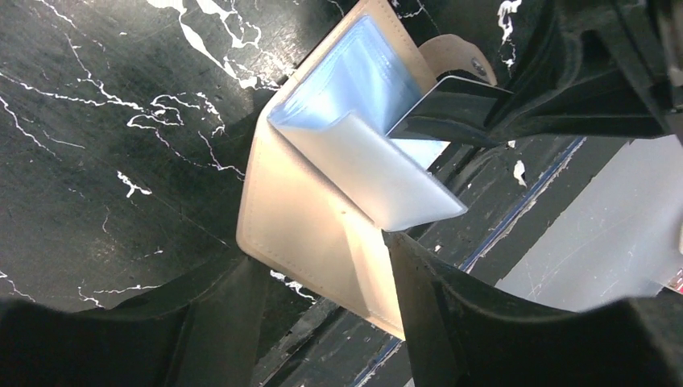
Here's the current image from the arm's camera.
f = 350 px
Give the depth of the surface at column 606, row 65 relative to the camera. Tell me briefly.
The distance between the lens and the surface at column 606, row 65 is 114 millimetres.
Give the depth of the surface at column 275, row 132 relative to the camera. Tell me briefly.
The distance between the lens and the surface at column 275, row 132 is 164 millimetres.
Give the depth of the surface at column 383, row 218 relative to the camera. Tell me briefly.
The distance between the lens and the surface at column 383, row 218 is 171 millimetres.
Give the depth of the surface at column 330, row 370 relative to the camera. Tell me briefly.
The distance between the lens and the surface at column 330, row 370 is 268 millimetres.
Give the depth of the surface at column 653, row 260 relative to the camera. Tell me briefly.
The distance between the lens and the surface at column 653, row 260 is 485 millimetres.
